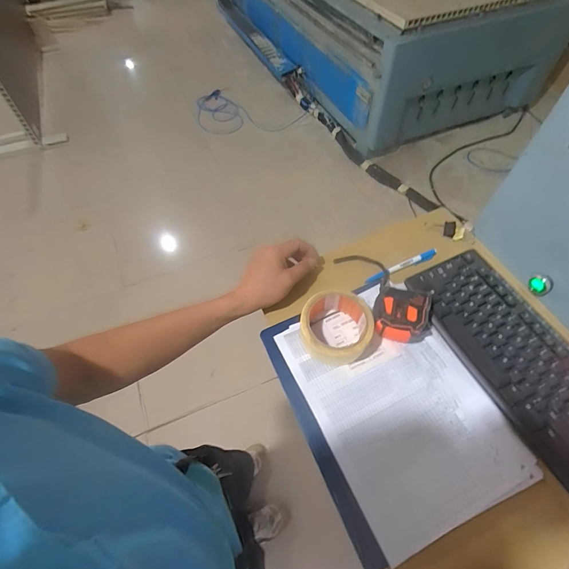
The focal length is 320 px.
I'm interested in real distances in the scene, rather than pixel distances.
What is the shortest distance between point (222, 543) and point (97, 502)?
0.252 metres

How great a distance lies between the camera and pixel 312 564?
1.234 m

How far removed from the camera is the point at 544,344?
0.446m

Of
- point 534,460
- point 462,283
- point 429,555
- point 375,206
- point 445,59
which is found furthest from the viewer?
point 375,206

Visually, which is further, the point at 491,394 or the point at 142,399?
the point at 142,399

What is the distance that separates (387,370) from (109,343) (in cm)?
38.1

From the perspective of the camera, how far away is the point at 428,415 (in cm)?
41.9

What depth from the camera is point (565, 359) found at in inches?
17.09

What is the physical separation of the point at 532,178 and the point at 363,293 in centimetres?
28.0

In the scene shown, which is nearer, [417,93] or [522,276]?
[522,276]

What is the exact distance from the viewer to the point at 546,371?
427 millimetres

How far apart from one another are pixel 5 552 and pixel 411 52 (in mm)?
2217

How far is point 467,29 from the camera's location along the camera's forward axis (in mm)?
1679

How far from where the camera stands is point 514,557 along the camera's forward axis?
34.7cm

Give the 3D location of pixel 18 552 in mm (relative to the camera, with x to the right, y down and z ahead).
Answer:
(-147, 148, 178)

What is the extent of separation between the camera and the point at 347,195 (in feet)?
8.584

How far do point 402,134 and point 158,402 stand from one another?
2252mm

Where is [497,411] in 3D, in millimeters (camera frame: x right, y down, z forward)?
(275, 165, 417)

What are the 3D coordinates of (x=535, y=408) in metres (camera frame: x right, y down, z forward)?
(0.315, 0.155, 0.404)

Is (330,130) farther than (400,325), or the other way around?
(330,130)

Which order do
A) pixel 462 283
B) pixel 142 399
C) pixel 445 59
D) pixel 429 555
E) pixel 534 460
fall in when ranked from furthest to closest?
pixel 445 59, pixel 142 399, pixel 462 283, pixel 534 460, pixel 429 555

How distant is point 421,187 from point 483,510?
211.8 cm

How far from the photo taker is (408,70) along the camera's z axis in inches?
70.89
